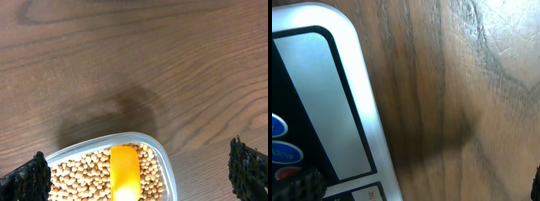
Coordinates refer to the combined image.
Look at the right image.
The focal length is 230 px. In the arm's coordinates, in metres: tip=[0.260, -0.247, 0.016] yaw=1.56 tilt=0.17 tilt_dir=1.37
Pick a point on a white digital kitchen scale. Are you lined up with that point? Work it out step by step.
White digital kitchen scale: at (368, 109)
Where the gripper would land: (419, 140)
Offset right in the image ≈ -0.022 m
Offset up in the image ≈ 0.030 m
Image right, in the arm's axes = (cos(yaw), sin(yaw)) = (cos(1.56), sin(1.56)) = (0.011, 1.000)
Image up, in the arm's axes = (-sin(yaw), cos(yaw)) = (-1.000, 0.011)
Move = offset right × image right + offset up × image up = -0.022 × (0.011, 1.000) + 0.030 × (-1.000, 0.011) = (-0.030, -0.022) m
New position = tip + move = (0.260, -0.247) + (-0.030, -0.022) = (0.230, -0.269) m
Length of the move = √((-0.030)² + (-0.022)²) = 0.037 m
Lined up (within 0.02 m)? 0.037 ≥ 0.02, so no
